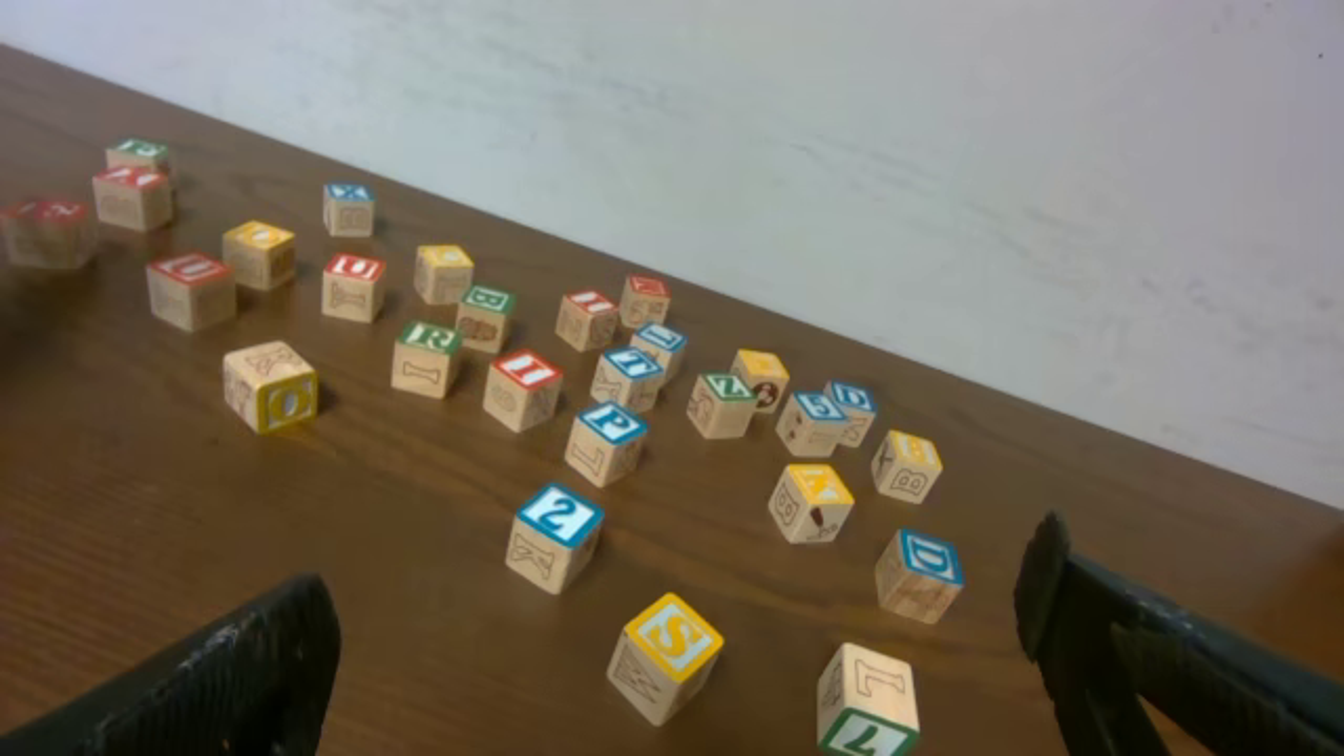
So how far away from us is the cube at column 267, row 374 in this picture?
31.7 cm
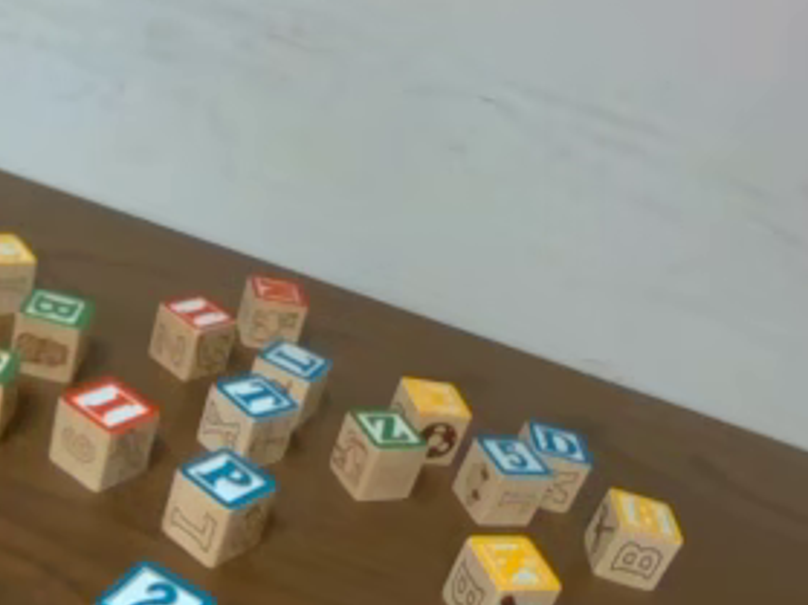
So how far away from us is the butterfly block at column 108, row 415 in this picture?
37.0 cm
